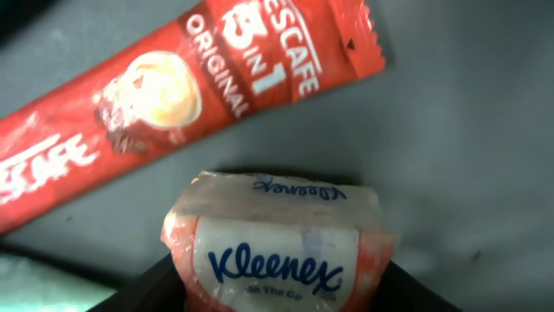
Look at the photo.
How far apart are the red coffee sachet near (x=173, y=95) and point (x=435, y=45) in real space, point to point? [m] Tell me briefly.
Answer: I get 0.068 m.
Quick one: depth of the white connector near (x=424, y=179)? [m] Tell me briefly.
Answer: No white connector in view, so I can't say.
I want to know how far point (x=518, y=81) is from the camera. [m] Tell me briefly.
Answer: Around 0.076 m.
